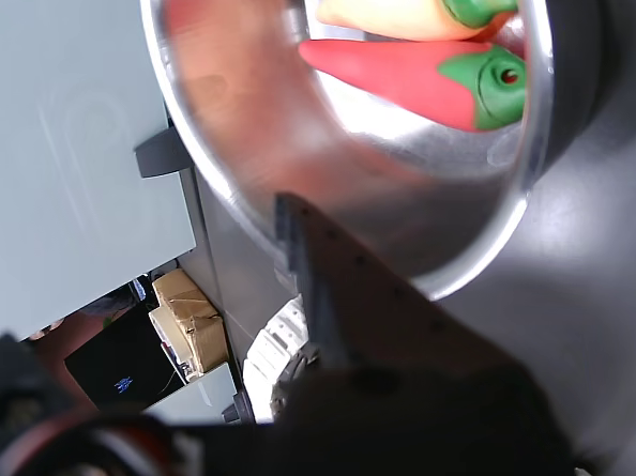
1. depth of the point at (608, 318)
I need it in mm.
196 mm
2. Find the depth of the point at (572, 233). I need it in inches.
7.8 in
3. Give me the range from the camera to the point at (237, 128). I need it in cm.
24.8 cm
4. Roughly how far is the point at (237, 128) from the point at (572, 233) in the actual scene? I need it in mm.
186 mm
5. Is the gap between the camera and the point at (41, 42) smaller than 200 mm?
no
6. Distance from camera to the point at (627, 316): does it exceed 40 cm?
no
